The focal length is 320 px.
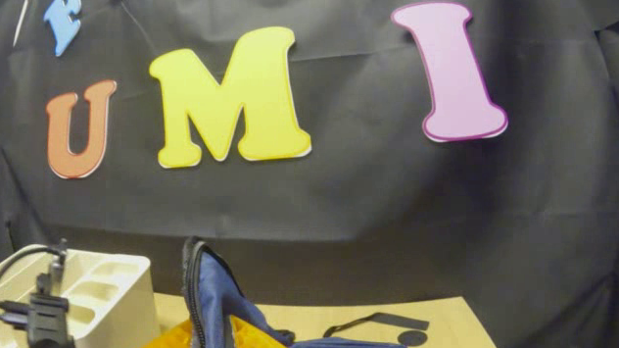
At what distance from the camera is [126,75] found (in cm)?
74.3

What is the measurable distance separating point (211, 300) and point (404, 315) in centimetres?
57.8

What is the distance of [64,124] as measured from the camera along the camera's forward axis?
794 millimetres

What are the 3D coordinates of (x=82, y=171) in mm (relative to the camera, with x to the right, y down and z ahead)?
(-643, -24, 763)

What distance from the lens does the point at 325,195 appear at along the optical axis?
606 mm

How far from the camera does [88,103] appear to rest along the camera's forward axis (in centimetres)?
77.0

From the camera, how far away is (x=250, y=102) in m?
0.650

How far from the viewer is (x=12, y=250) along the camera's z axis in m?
0.831

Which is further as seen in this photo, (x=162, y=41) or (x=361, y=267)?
(x=162, y=41)

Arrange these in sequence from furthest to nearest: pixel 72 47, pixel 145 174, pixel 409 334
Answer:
1. pixel 72 47
2. pixel 145 174
3. pixel 409 334

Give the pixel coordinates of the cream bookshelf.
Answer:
(98,300)

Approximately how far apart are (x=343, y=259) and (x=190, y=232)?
0.339 meters

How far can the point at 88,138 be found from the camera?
30.06 inches

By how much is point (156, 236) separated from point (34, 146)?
26.27 inches

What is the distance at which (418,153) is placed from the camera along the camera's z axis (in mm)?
563

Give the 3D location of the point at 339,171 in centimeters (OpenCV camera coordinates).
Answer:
(5.7, -0.7, 60.0)

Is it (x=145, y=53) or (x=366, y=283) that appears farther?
(x=145, y=53)

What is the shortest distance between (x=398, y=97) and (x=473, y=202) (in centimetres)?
25.6
